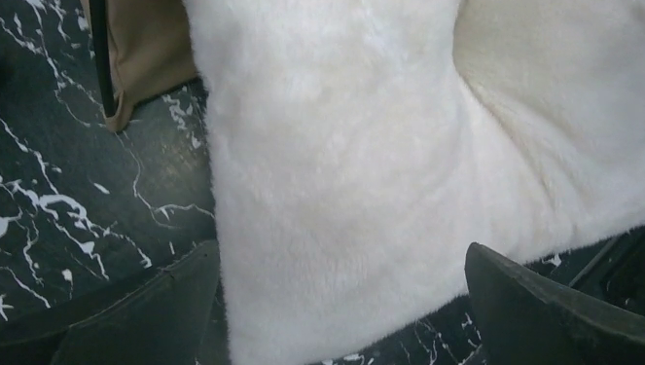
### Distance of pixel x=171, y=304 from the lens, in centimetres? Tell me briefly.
11cm from the camera.

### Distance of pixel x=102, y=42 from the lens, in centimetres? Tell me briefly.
23cm from the camera.

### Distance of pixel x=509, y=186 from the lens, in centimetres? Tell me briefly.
25cm from the camera.

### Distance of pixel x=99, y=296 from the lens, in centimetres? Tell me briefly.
10cm from the camera.

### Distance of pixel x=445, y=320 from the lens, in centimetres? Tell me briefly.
35cm from the camera.

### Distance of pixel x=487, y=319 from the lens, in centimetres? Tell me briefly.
12cm from the camera.

